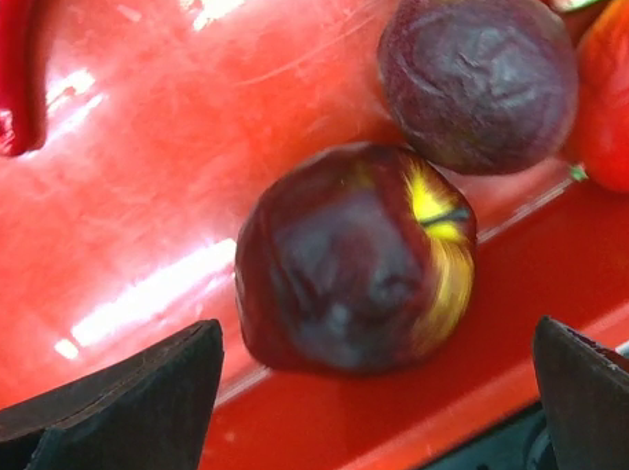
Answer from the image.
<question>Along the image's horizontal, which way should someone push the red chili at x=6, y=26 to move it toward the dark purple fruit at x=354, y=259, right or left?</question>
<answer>Right.</answer>
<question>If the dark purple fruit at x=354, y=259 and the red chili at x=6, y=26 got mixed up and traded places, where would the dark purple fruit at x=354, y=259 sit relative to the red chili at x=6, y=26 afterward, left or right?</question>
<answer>Left.</answer>
